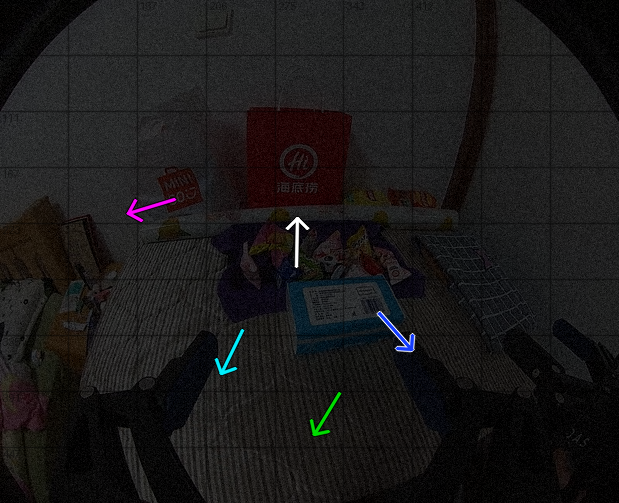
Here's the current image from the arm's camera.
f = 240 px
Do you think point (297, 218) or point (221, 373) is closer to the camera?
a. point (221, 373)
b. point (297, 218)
a. point (221, 373)
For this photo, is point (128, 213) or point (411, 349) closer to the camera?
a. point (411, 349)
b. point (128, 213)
a. point (411, 349)
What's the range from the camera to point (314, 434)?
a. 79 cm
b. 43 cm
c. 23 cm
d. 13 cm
c. 23 cm
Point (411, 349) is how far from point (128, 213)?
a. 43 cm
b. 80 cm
b. 80 cm
